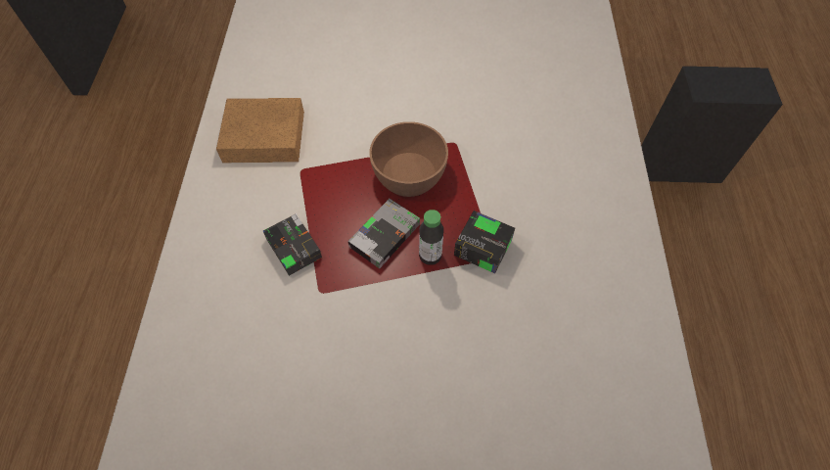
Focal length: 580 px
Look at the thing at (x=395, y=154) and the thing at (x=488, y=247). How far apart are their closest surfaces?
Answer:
0.101 m.
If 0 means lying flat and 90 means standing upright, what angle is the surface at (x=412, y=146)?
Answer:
65°.
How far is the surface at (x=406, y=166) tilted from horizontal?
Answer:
0°.
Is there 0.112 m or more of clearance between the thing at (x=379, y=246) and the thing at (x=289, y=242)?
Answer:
No.
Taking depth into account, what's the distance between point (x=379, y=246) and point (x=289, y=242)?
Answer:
0.175 m.
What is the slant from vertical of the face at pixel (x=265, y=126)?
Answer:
90°.
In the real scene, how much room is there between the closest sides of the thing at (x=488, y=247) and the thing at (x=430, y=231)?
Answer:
0.024 m.
